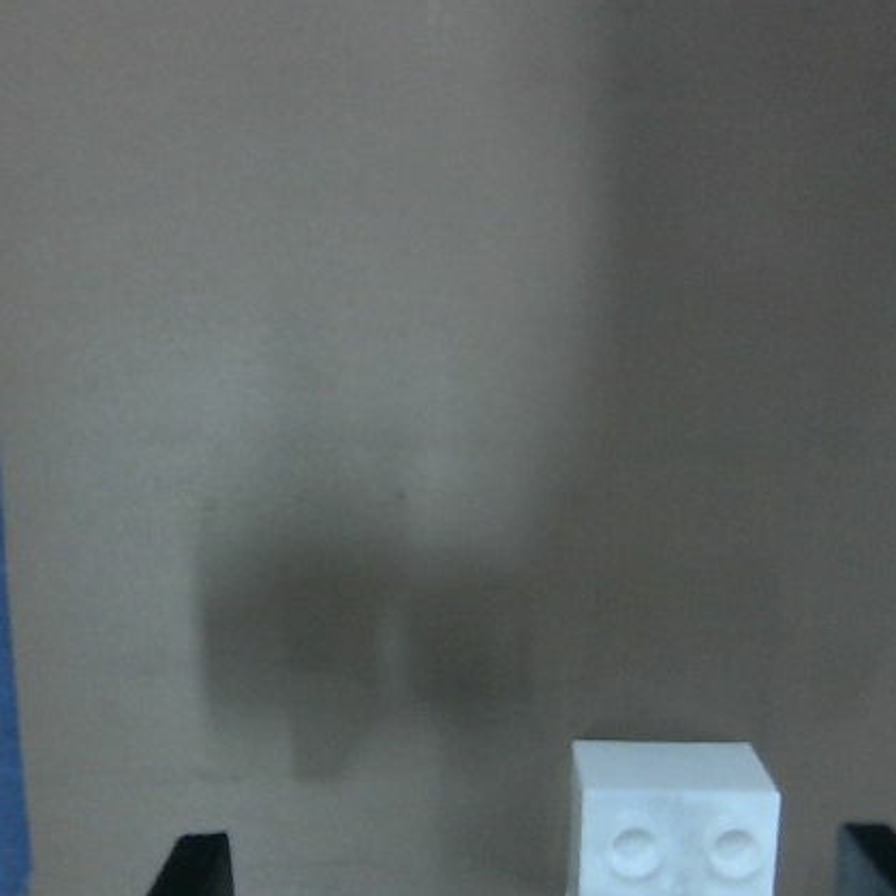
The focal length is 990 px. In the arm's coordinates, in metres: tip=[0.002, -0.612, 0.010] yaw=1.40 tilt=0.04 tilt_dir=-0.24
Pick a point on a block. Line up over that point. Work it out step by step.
Block: pixel (674, 884)
Where the gripper would land: (519, 793)
Error right in the picture: about 0.023 m
Error up in the picture: about -0.005 m
Picture right, in the arm's axes = (cos(yaw), sin(yaw)) = (cos(1.40), sin(1.40)) = (0.170, 0.985)
Picture up, in the arm's axes = (-sin(yaw), cos(yaw)) = (-0.985, 0.170)
Move = error right * picture right + error up * picture up = 0.023 * (0.170, 0.985) + (-0.005) * (-0.985, 0.170) = (0.009, 0.022) m
New position = tip + move = (0.002, -0.612) + (0.009, 0.022) = (0.011, -0.590) m
Length of the move = sqrt(0.009^2 + 0.022^2) = 0.024 m
Lined up before moving (within 0.02 m)? 0.024 >= 0.02, so no
